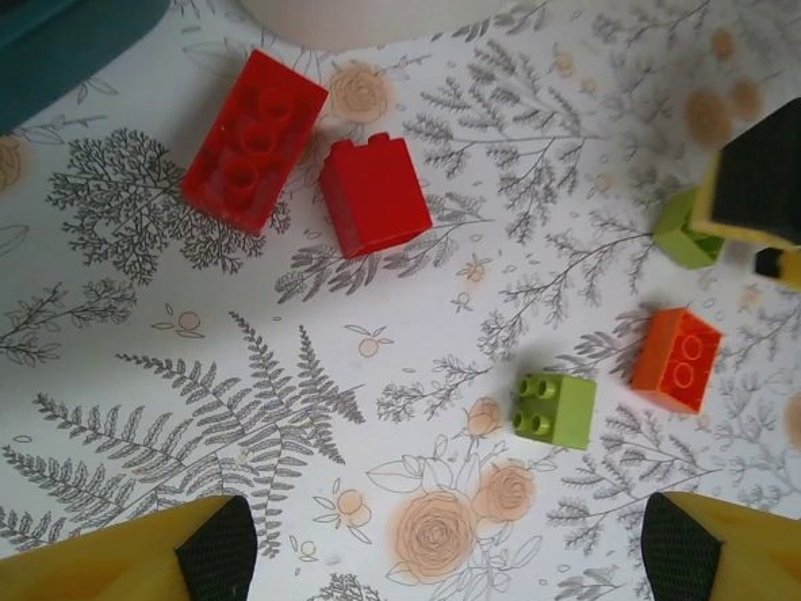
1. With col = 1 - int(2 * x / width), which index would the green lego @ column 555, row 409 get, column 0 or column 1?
column 0
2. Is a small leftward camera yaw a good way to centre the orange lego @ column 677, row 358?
no
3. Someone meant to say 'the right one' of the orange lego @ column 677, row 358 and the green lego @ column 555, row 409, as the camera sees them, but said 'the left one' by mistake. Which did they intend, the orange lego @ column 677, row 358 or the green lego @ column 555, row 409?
the orange lego
